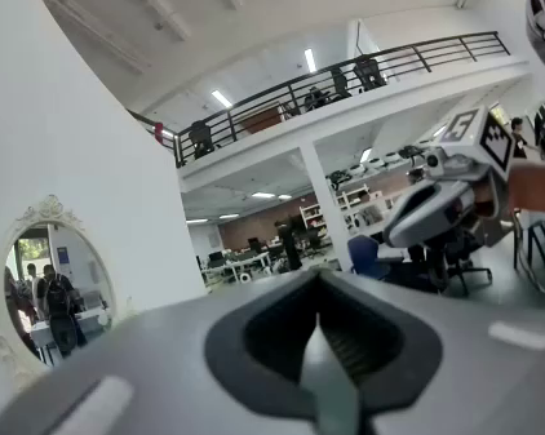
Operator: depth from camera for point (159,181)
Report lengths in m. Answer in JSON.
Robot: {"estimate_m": 1.28}
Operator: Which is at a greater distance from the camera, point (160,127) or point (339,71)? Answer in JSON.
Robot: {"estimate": "point (160,127)"}
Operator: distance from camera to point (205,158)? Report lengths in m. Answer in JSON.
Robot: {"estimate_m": 3.14}
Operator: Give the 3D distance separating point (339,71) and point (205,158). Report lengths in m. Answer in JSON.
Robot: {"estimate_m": 2.77}
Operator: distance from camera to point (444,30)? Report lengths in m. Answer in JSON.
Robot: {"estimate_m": 1.85}
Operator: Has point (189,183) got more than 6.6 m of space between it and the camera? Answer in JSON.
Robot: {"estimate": false}
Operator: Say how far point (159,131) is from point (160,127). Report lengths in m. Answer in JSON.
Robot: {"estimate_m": 0.07}
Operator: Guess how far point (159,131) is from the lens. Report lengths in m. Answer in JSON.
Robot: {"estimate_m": 3.14}
